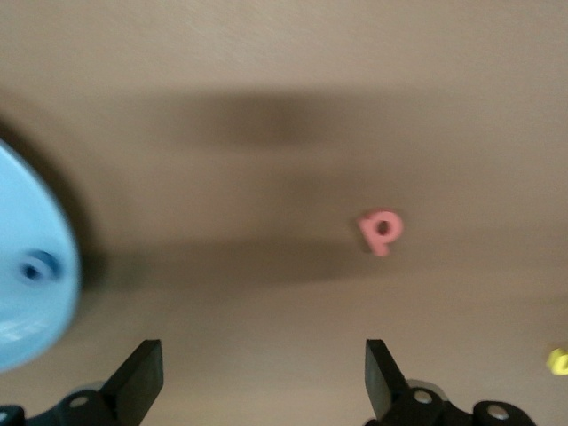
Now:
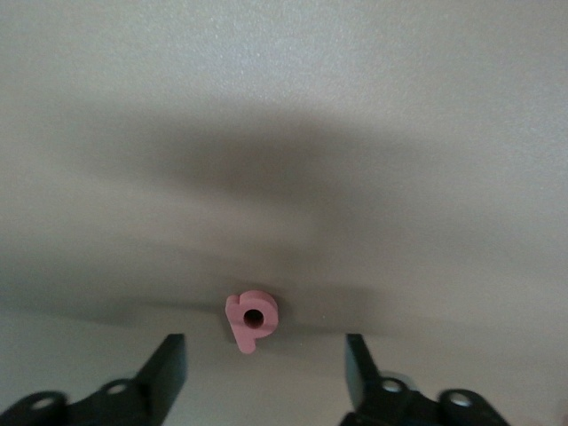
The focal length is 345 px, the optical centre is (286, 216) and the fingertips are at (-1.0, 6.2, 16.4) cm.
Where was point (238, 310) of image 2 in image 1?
[370, 221]
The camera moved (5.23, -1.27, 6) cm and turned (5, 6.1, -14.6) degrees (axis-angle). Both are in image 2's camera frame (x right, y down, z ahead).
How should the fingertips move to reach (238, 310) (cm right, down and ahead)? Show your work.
In image 1: (370, 221)
Lens distortion: small
Corrected for the turn = (370, 221) rotated by (-5, -6.1, 14.6) degrees = (325, 267)
Shift in x = 325 - 238 = 87 px
Pixels from centre = 325 - 286 = 39 px
Depth = (focal length · move right - pixels from centre · move ahead) / shift = (345 · 5.23 - 39 · 6) / 87 = (1804.35 - 234) / 87 = 1570.35 / 87 = 18.1 cm
Right of the camera = (x - centre x) · depth / focal length = (238 - 286) · 18.1 / 345 = -2.5 cm
Down from the camera = (y - centre y) · depth / focal length = (310 - 216) · 18.1 / 345 = 4.9 cm
Offset = (right, down, depth) - fingertips = (-2.5, 4.9, 18.1) - (-1.0, 6.2, 16.4) = (-1.5, -1.3, 1.7) cm
Would the fingertips close on that exact spot? no
